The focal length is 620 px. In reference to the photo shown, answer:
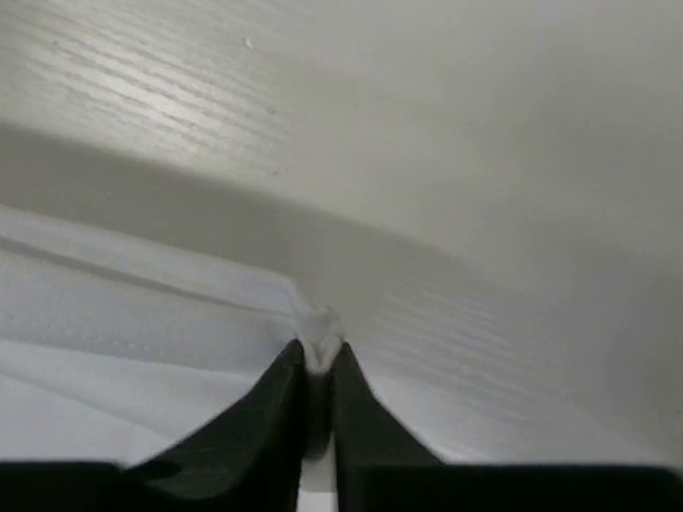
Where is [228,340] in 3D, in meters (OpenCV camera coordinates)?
(-0.044, 0.033, 0.239)

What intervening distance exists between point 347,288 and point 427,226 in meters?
0.04

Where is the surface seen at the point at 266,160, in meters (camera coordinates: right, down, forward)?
(-0.027, -0.034, 0.226)

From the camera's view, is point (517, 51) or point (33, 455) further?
point (33, 455)

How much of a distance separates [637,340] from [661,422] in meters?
0.04

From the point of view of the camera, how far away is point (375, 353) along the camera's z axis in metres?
0.24

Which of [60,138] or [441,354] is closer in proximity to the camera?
[60,138]

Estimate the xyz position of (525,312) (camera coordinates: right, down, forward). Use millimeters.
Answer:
(72, 22, 242)

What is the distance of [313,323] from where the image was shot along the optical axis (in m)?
0.24

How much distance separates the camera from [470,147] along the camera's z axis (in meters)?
0.23

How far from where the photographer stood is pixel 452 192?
23.0cm

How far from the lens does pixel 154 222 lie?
230mm

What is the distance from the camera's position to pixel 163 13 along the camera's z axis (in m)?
0.21

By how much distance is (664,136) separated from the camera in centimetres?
22.7

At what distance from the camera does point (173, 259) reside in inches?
9.12

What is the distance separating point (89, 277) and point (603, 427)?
21.4cm

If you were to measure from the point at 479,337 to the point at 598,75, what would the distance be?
10.6 cm

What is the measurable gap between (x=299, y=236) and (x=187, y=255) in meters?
0.04

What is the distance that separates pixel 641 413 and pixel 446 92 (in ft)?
0.51

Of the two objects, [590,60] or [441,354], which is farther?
[441,354]

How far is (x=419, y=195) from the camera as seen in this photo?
230 mm
